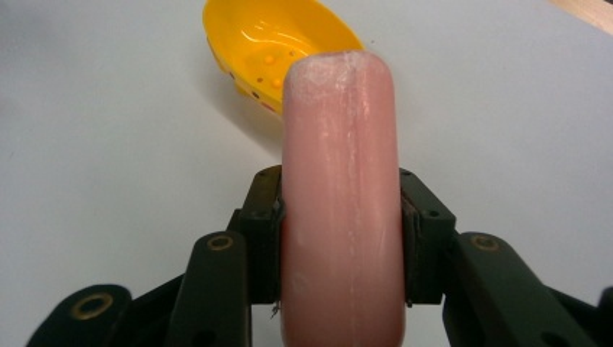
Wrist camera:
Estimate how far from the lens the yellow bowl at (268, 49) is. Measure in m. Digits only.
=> 0.224
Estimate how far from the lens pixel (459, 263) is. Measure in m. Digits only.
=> 0.067
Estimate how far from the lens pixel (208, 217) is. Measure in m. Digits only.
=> 0.212
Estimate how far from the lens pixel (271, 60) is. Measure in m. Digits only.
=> 0.223
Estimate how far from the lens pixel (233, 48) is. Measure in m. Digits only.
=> 0.213
